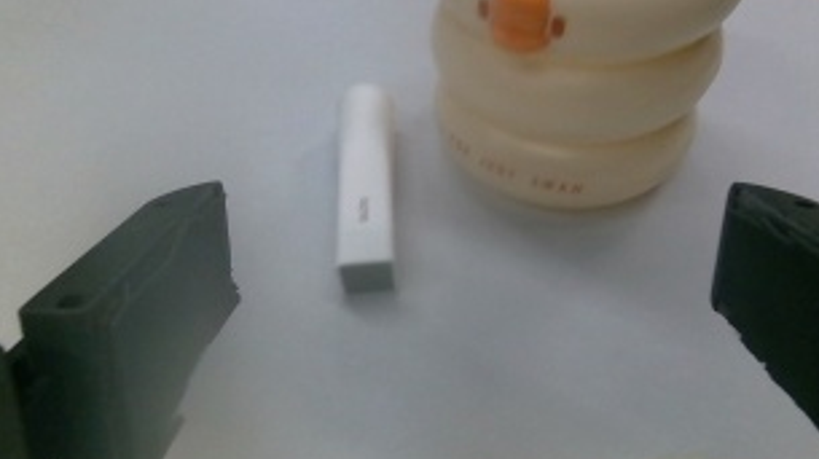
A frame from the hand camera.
- How wide do my fingers need to spread to hold the white stick at (366, 186) (inches)? Format: JSON
- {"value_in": 0.8}
- Figure out whether the holder at (584, 30) or the white stick at (366, 186) is nearer the camera. Format: JSON
- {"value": "holder"}
